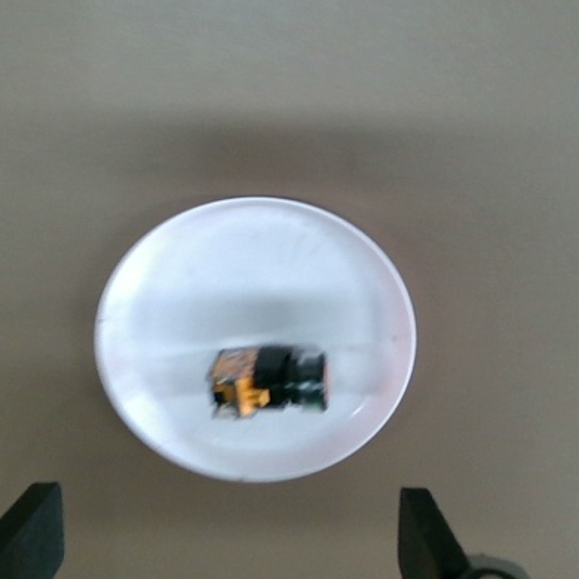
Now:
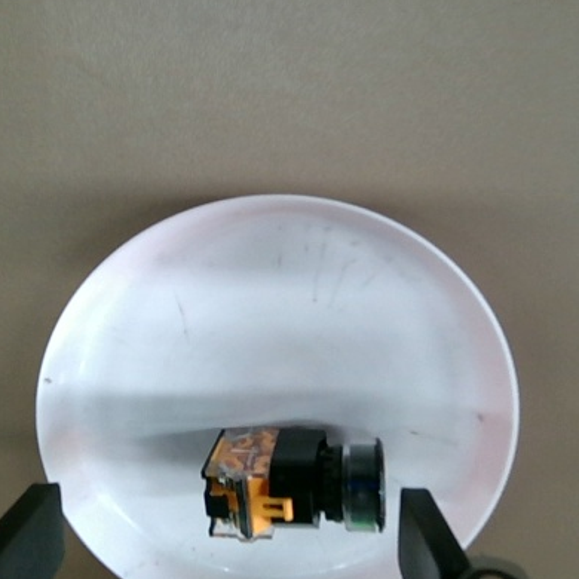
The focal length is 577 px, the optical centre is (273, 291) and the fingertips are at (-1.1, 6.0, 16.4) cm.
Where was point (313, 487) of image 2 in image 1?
[280, 383]
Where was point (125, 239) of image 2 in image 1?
[151, 226]
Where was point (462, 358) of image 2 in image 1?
[379, 299]
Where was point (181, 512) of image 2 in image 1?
[195, 403]
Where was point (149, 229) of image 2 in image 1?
[167, 220]
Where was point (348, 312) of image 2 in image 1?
[303, 269]
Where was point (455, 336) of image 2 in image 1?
[377, 285]
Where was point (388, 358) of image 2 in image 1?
[330, 297]
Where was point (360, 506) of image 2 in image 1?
[310, 395]
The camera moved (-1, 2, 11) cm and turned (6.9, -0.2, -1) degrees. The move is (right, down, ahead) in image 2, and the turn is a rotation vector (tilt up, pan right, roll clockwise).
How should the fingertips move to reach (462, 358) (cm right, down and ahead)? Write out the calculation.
Same point in image 1: (379, 299)
Lens distortion: small
Without the rotation = (379, 299) rotated by (-6.9, 0.2, 1) degrees = (381, 371)
Disparity in x = 381 - 462 = -81 px
Pixels from centre = 381 - 273 = 108 px
Depth = (focal length · move right - pixels from centre · move ahead) / disparity = (577 · (-1) - 108 · 11) / (-81) = (-577 - 1188) / (-81) = -1765 / (-81) = 21.8 cm
Right of the camera = (x - centre x) · depth / focal length = (462 - 273) · 21.8 / 577 = 7.1 cm
Down from the camera = (y - centre y) · depth / focal length = (358 - 291) · 21.8 / 577 = 2.5 cm
Offset = (right, down, depth) - fingertips = (7.1, 2.5, 21.8) - (-1.1, 6.0, 16.4) = (8.2, -3.5, 5.4) cm
Would the fingertips close on that exact spot? no
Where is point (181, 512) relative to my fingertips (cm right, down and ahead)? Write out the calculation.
Same point in image 1: (195, 403)
Lens distortion: small
Without the rotation = (195, 403) rotated by (-6.9, 0.2, 1) degrees = (192, 476)
Disparity in y = 476 - 512 = -36 px
Pixels from centre = 476 - 291 = 185 px
Depth = (focal length · move down - pixels from centre · move ahead) / disparity = (577 · 2 - 185 · 11) / (-36) = (1154 - 2035) / (-36) = -881 / (-36) = 24.5 cm
Right of the camera = (x - centre x) · depth / focal length = (181 - 273) · 24.5 / 577 = -3.9 cm
Down from the camera = (y - centre y) · depth / focal length = (512 - 291) · 24.5 / 577 = 9.4 cm
Offset = (right, down, depth) - fingertips = (-3.9, 9.4, 24.5) - (-1.1, 6.0, 16.4) = (-2.8, 3.4, 8.1) cm
Would the fingertips close on that exact spot? no
